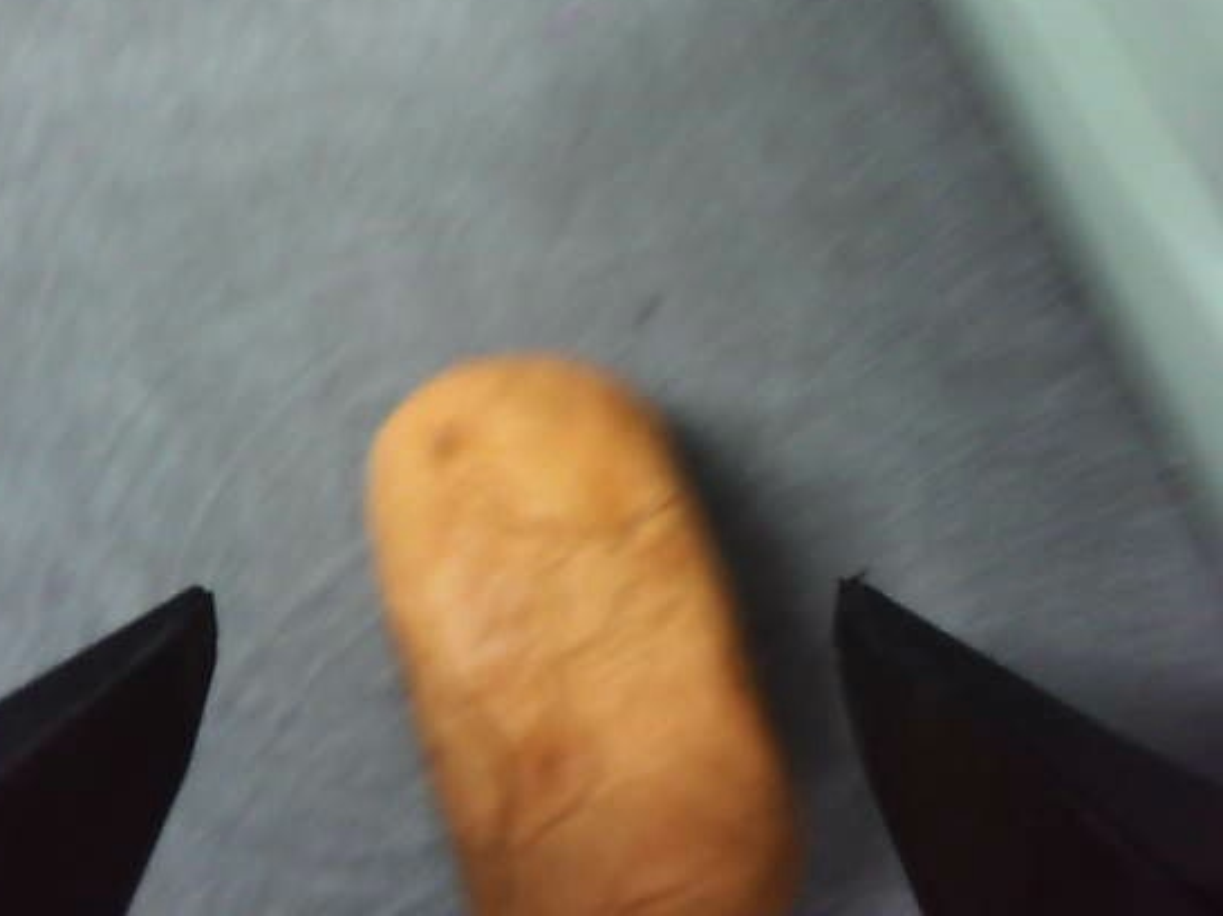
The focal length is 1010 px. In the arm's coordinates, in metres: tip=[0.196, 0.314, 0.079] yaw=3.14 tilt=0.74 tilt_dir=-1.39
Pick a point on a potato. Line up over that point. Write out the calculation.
Potato: at (603, 753)
Where the gripper would land: (556, 637)
Offset right in the image ≈ 0.006 m
Offset up in the image ≈ -0.015 m
Image right, in the arm's axes = (cos(yaw), sin(yaw)) = (cos(3.14), sin(3.14)) = (-1.000, 0.002)
Image up, in the arm's axes = (-sin(yaw), cos(yaw)) = (-0.002, -1.000)
Move = offset right · image right + offset up · image up = 0.006 · (-1.000, 0.002) + (-0.015) · (-0.002, -1.000) = (-0.006, 0.015) m
New position = tip + move = (0.196, 0.314) + (-0.006, 0.015) = (0.190, 0.329) m
Distance to move = √((-0.006)² + 0.015²) = 0.016 m
Already lined up (within 0.02 m)? 0.016 < 0.02, so yes
